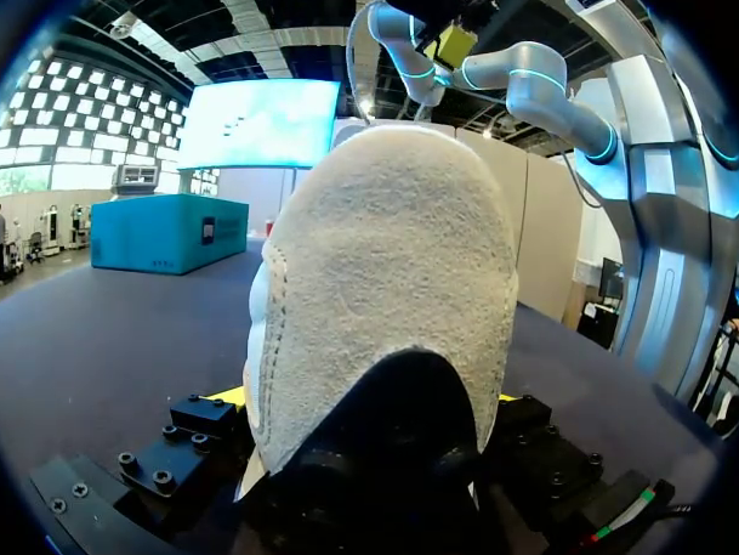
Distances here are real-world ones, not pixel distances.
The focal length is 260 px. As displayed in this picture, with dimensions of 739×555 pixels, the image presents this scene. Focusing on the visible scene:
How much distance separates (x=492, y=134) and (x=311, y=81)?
4704mm

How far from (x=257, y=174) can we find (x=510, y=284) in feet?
8.640

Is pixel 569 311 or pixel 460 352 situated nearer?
pixel 460 352

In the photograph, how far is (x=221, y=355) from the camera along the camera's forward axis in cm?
16.4

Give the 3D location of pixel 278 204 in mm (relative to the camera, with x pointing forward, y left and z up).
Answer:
(2306, 874, 710)

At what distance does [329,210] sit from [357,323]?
1.11 inches

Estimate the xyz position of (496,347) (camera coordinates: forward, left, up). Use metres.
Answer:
(0.062, -0.035, -0.019)

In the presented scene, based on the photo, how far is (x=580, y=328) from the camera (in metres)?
1.878

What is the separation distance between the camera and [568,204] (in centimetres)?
206.4

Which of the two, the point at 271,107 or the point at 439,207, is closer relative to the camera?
the point at 439,207

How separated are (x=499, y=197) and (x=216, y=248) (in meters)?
0.566

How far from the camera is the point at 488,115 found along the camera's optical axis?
13.523 feet

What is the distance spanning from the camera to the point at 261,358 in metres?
0.059

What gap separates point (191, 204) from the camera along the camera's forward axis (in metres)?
0.356

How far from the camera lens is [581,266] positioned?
2.129 metres

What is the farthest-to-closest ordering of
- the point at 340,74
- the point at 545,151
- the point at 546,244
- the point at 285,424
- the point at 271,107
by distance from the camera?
the point at 340,74 → the point at 545,151 → the point at 546,244 → the point at 271,107 → the point at 285,424

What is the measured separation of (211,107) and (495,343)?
1.927 m

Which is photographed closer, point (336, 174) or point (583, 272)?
point (336, 174)

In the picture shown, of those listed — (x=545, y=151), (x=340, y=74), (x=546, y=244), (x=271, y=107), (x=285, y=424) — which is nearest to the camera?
(x=285, y=424)

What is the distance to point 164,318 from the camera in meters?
0.196

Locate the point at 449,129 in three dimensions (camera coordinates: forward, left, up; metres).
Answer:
(1.997, -0.738, 1.363)

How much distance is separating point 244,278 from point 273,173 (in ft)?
7.258

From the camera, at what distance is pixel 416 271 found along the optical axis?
60mm
